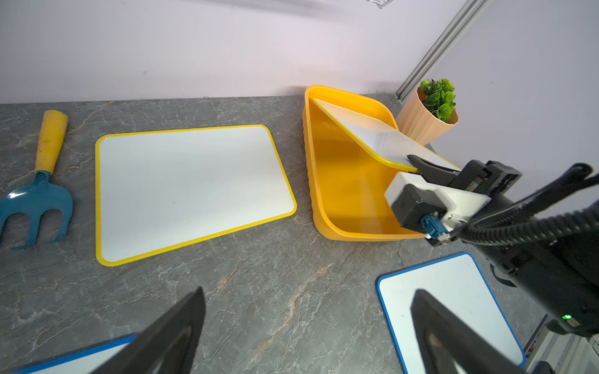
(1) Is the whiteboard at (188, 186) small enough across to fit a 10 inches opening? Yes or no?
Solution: yes
